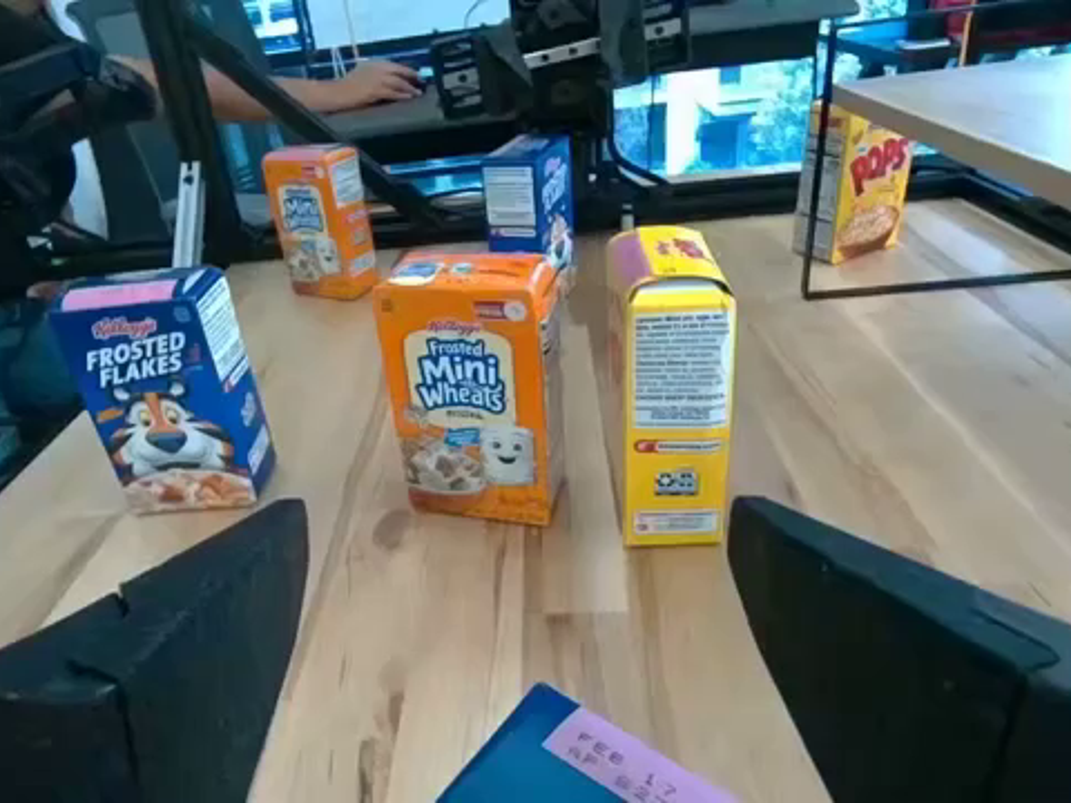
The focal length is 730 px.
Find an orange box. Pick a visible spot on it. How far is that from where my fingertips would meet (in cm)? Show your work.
Where the fingertips would meet: pixel (528, 525), depth ≈ 10.9 cm
Orange box: pixel (313, 170), depth ≈ 58.6 cm
Ahead = object depth - fingertip depth = 58.6 - 10.9 = 47.7 cm
Right of the fingertips ≈ -12.8 cm
Down from the fingertips ≈ -20.6 cm
Straight-line distance = √(ahead² + right² + down²) = √(47.7² + (-12.8)² + (-20.6)²) = 53.5 cm
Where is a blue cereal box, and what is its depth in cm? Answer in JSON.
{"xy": [148, 333], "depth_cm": 34.0}
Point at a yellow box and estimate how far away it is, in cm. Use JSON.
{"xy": [869, 152], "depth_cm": 52.7}
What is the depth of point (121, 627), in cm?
6.7
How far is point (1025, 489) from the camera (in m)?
0.330
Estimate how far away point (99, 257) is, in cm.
81.3
